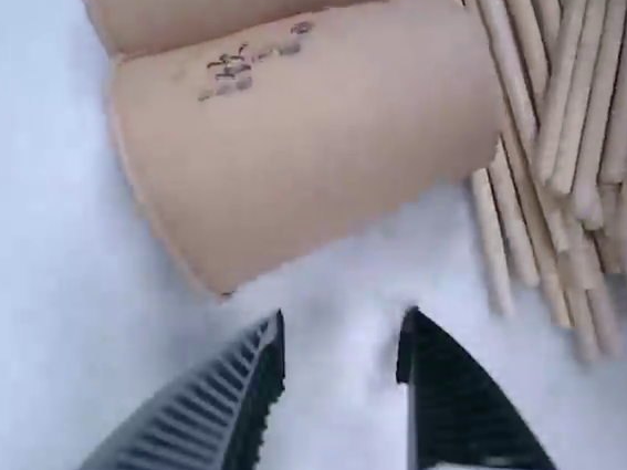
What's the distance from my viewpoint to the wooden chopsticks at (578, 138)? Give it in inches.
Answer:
5.0 in
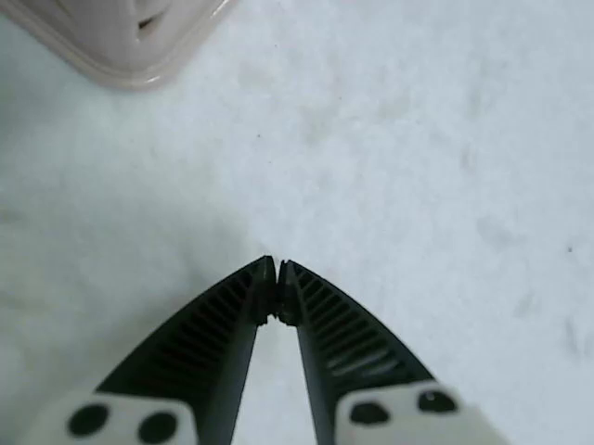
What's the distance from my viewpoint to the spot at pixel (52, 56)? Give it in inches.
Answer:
6.3 in
